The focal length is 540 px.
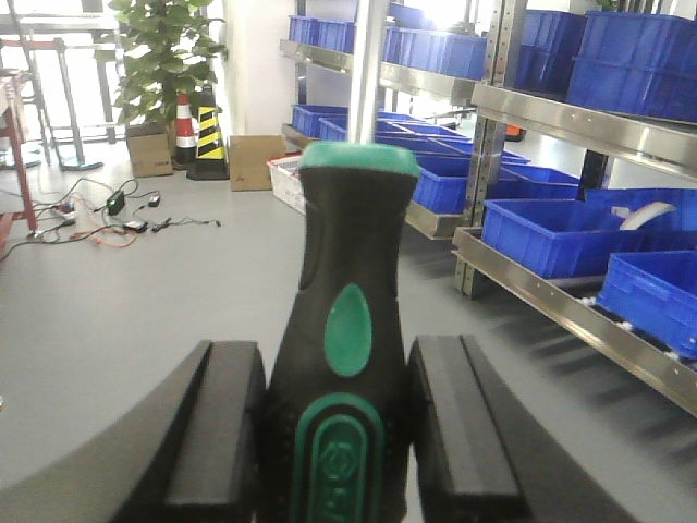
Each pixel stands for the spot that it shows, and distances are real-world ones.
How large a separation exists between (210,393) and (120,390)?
1.81m

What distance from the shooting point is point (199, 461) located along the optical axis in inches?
3.06

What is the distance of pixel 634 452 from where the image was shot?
1527 millimetres

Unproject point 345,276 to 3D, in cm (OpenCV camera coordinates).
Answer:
(0.2, 0.7, 10.5)

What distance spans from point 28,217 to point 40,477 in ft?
10.02

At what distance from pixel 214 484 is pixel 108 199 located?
3.28 m

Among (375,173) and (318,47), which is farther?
(318,47)

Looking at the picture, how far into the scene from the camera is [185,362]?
0.11 metres

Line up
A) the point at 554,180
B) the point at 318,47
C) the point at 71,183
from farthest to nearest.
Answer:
the point at 71,183, the point at 318,47, the point at 554,180

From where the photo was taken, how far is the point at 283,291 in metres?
2.31

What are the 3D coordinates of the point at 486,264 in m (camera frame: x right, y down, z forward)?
(0.524, 0.092, 1.910)

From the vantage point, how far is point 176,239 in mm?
2769

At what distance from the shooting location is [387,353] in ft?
0.34

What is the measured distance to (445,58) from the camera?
1.97m

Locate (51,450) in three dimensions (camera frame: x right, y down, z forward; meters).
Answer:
(-0.786, 0.583, 1.489)

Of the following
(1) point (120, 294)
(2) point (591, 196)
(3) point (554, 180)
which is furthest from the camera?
(3) point (554, 180)

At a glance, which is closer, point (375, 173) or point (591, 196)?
point (375, 173)

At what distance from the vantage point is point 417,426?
0.323 feet

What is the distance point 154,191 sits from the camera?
339.7cm

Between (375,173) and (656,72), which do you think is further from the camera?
(656,72)

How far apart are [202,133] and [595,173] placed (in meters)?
2.44

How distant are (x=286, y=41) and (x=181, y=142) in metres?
1.08

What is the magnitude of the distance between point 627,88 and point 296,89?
237.8 centimetres
